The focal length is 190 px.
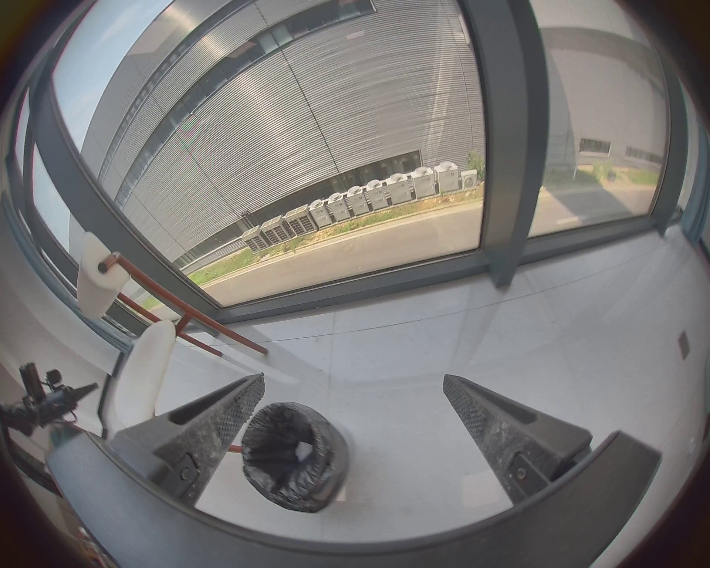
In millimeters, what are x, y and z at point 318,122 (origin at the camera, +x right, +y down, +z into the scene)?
(-85, -403, 386)

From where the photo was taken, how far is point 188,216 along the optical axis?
567 mm

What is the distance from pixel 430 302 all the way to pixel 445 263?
0.16m

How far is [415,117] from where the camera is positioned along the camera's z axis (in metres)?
0.37

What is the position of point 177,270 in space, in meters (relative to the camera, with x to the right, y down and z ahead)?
(-0.911, -0.072, 0.781)

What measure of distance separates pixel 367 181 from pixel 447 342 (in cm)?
54.8

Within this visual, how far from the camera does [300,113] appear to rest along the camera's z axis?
0.37m

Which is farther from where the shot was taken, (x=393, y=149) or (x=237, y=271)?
(x=237, y=271)

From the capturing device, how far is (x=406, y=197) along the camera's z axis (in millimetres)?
543

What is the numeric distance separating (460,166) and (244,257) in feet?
2.78

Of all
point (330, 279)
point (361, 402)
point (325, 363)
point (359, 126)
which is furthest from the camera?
point (330, 279)

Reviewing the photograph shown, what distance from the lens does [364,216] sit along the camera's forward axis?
0.60 m

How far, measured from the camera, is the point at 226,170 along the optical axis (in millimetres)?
461

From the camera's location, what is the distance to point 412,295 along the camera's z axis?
717 millimetres

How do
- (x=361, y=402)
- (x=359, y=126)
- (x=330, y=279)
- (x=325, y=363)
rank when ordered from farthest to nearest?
(x=330, y=279) → (x=325, y=363) → (x=361, y=402) → (x=359, y=126)

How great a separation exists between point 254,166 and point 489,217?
75.2cm

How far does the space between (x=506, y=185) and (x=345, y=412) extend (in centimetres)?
80.5

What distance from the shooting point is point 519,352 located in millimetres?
453

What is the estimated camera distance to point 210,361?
875mm

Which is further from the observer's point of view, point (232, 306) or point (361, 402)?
point (232, 306)

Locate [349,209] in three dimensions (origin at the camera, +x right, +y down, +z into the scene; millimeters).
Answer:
(-11, -236, 580)

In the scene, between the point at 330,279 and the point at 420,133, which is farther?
the point at 330,279

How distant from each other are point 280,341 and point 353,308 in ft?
1.16
